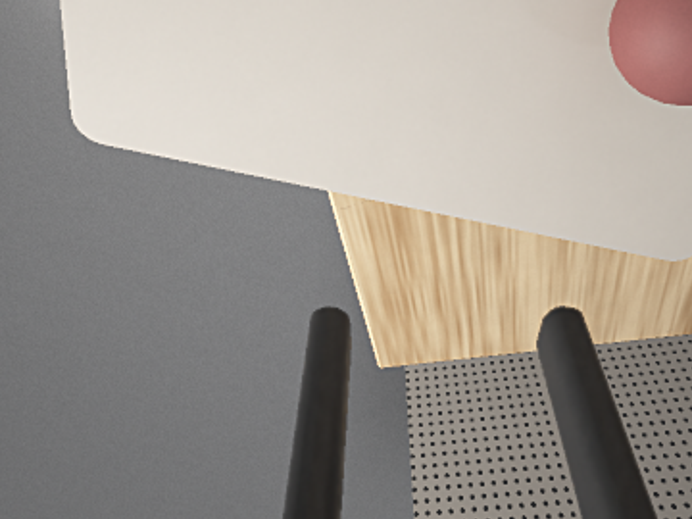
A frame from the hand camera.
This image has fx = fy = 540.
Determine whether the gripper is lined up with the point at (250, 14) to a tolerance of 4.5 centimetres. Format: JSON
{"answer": false}

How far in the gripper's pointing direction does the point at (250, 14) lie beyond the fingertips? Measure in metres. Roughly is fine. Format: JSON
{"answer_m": 0.15}

